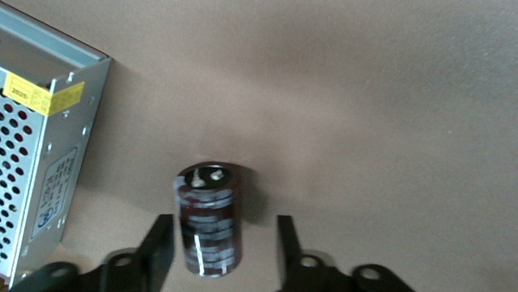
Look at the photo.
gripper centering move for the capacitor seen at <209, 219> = left 5 millimetres; up 20 millimetres
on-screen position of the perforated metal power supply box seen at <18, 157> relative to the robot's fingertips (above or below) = above
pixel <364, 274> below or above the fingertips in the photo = below
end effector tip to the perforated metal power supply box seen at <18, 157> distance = 98 millimetres
